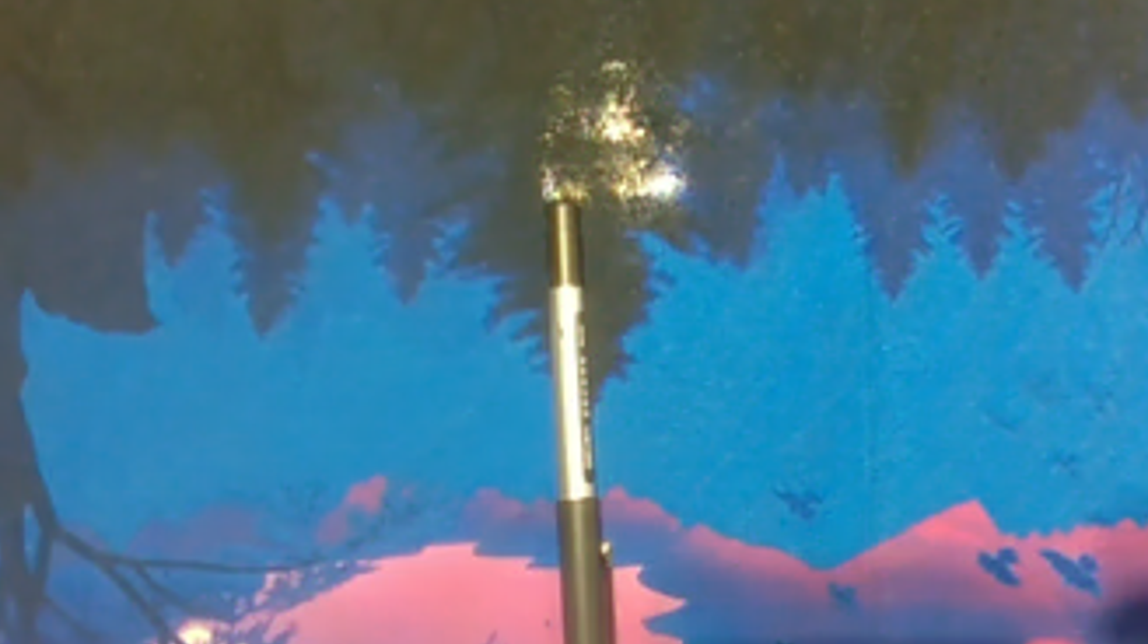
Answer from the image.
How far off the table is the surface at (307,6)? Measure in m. 0.00
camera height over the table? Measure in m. 0.43
